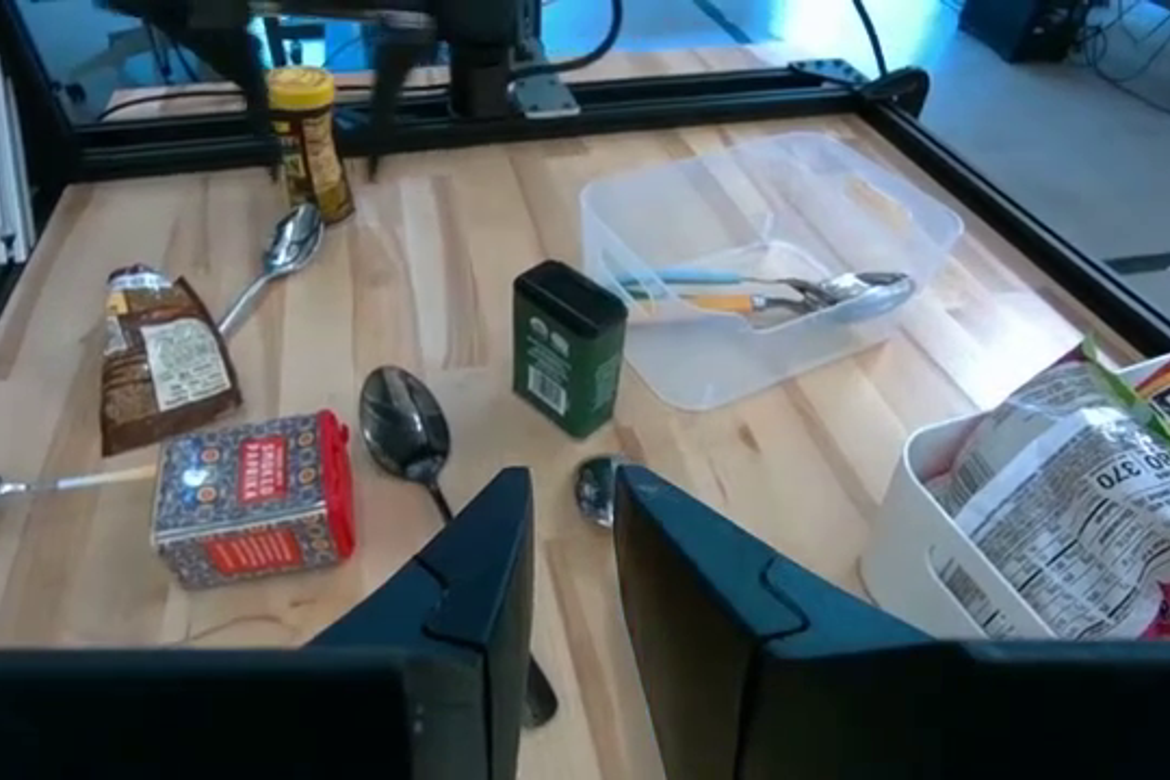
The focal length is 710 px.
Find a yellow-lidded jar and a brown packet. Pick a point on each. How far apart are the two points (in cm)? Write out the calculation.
Yellow-lidded jar: at (300, 85), depth ≈ 47.4 cm
Brown packet: at (170, 388), depth ≈ 40.8 cm
Difference in the image plane ≈ 21.2 cm
Depth difference = 47.4 − 40.8 = 6.6 cm
Straight-line distance = √(difference in the image plane² + depth difference²) = √(21.2² + 6.6²) = 22.2 cm
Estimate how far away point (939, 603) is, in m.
0.279
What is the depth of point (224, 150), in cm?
60.0
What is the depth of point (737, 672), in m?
0.061
